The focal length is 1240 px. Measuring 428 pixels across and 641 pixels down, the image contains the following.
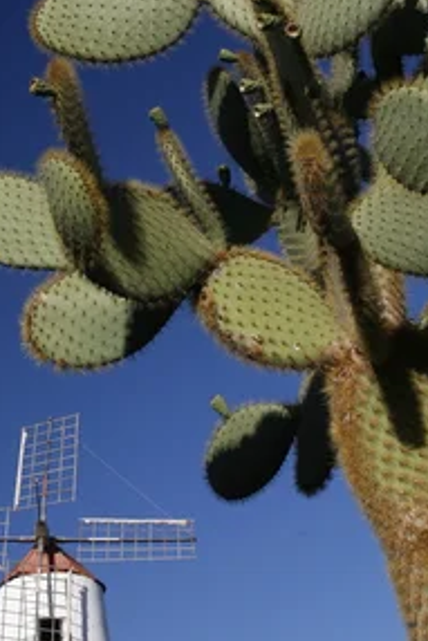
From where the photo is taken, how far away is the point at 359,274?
427cm

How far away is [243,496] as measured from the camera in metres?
5.49

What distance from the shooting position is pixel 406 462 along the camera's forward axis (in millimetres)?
4043

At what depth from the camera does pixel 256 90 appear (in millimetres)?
4946

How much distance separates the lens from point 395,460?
4051mm

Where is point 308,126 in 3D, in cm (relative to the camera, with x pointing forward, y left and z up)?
(426, -32, 67)

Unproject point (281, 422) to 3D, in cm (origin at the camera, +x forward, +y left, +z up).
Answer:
(545, -29, -45)

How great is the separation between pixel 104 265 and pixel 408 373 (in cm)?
110

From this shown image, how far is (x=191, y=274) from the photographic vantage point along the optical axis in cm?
436

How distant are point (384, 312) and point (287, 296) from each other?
0.36 meters

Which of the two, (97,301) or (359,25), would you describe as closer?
(359,25)

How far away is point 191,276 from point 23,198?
3.03ft

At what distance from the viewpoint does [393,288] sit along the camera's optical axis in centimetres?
454

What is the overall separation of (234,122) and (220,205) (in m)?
0.48

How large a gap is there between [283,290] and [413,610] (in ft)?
3.81

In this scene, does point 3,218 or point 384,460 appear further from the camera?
point 3,218

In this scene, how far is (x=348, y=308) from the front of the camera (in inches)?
169

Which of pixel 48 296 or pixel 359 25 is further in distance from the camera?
pixel 48 296

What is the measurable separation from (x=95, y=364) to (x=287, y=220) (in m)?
0.96

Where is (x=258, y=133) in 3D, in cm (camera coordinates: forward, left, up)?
(514, -19, 78)

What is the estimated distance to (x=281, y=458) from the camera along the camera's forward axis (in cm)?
542
